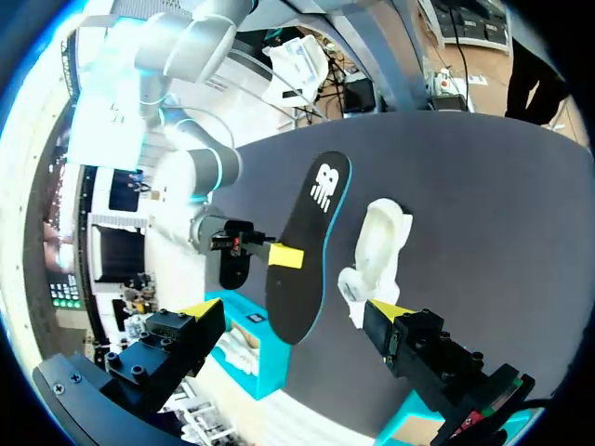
So how far away from us is the shoe at <381, 243> in this picture?
Answer:
37.7cm
What's the range from the camera to the insole at <311, 228>?
Answer:
23.4cm
Along the viewing direction, how far away is the spot at <279, 73>?
Answer:
118.0cm
distance camera the spot at <398, 100>
Answer:
64.6cm
Would you say the spot at <154, 278> lies more than 300cm from where the camera is? (Y/N)
Answer:
Y
From this vantage point, how far off is the spot at <198, 330>?
Answer:
7.6cm
